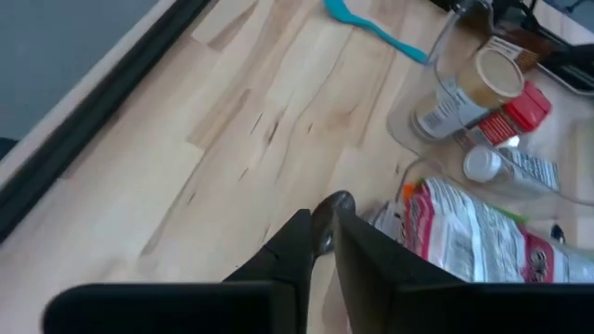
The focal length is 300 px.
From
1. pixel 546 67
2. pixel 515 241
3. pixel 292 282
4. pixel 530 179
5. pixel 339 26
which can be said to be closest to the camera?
pixel 292 282

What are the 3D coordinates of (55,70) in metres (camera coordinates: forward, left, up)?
(0.291, 0.238, 0.098)

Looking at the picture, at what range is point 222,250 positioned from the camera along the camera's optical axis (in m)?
0.283

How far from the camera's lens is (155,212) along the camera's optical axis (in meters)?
0.277

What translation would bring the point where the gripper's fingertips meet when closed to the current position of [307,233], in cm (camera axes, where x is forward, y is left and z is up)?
(-2.6, 0.8, 0.1)

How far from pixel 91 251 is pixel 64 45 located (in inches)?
8.29

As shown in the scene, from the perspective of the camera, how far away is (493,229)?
0.223 meters

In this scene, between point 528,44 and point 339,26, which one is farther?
point 339,26

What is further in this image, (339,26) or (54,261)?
(339,26)

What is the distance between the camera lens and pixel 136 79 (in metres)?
0.307

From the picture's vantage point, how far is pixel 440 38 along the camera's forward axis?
470 mm

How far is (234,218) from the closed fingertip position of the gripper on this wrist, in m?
0.202

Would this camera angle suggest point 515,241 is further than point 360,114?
No

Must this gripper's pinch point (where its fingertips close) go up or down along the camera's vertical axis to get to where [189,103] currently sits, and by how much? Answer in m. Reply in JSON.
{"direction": "up", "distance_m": 0.090}

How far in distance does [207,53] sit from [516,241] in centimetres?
35.5

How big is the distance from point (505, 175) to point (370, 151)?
0.531 ft

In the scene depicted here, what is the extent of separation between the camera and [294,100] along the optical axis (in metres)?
0.360

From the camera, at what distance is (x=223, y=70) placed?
345mm

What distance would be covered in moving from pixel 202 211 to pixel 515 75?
0.345 m

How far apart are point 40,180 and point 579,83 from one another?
0.765 meters

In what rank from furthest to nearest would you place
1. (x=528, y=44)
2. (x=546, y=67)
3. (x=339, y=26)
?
1. (x=546, y=67)
2. (x=339, y=26)
3. (x=528, y=44)

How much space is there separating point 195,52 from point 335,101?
0.573 feet

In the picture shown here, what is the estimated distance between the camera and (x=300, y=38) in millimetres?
394

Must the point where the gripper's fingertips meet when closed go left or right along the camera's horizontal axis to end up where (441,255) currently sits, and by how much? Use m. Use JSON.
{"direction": "right", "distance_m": 0.082}

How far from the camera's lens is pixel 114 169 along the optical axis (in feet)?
0.916

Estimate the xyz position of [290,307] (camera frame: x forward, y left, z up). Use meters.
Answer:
(0.044, 0.001, -0.020)

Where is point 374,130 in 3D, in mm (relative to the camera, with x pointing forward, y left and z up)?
(378, -95, 50)
